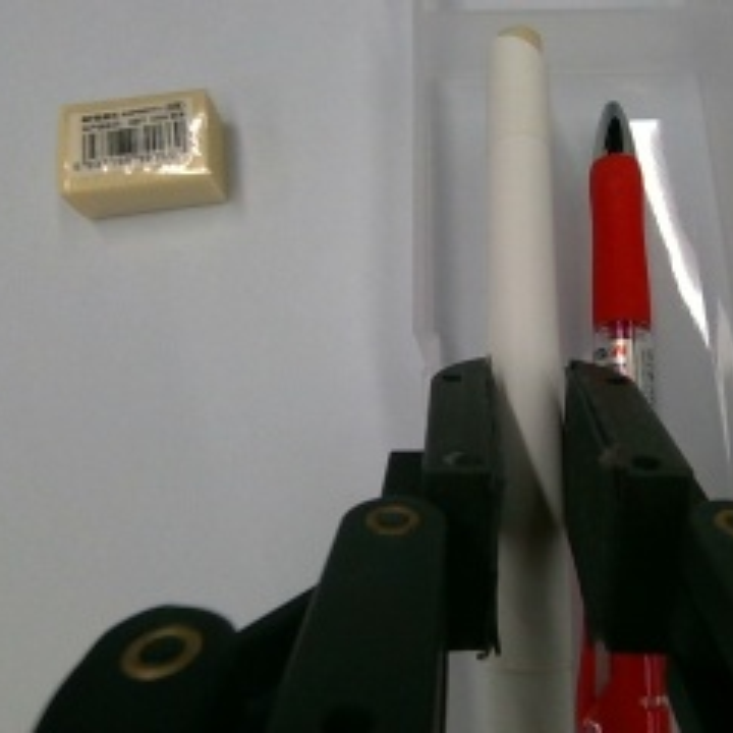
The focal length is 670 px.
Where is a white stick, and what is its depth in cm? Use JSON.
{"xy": [529, 670], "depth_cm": 8.1}
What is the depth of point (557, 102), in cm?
16.0
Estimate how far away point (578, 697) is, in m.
0.12
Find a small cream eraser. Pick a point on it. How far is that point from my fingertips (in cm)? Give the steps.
Where the fingertips would meet: at (512, 405), depth ≈ 11.2 cm
Small cream eraser: at (138, 145), depth ≈ 14.3 cm
Ahead = object depth - fingertip depth = 14.3 - 11.2 = 3.1 cm
Right of the fingertips ≈ -7.8 cm
Down from the fingertips ≈ -5.4 cm
Distance = √(ahead² + right² + down²) = √(3.1² + (-7.8)² + (-5.4)²) = 10.0 cm
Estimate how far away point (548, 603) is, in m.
0.08
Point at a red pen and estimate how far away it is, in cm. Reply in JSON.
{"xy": [621, 679], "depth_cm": 11.5}
